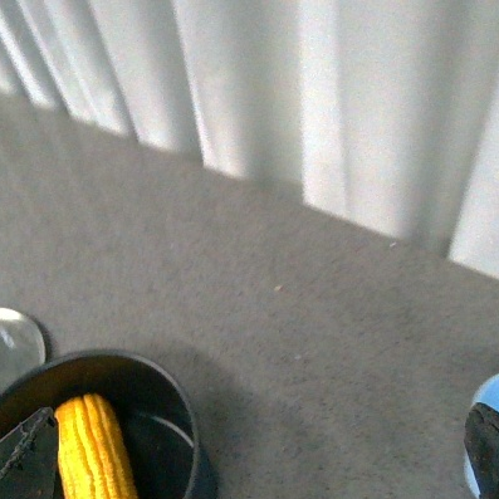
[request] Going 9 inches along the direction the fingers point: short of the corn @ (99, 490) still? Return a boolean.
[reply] False
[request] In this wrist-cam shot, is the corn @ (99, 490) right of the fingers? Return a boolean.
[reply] False
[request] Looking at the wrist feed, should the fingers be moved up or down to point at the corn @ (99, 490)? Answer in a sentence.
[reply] In my own camera frame, to point at the corn @ (99, 490) I have to go down.
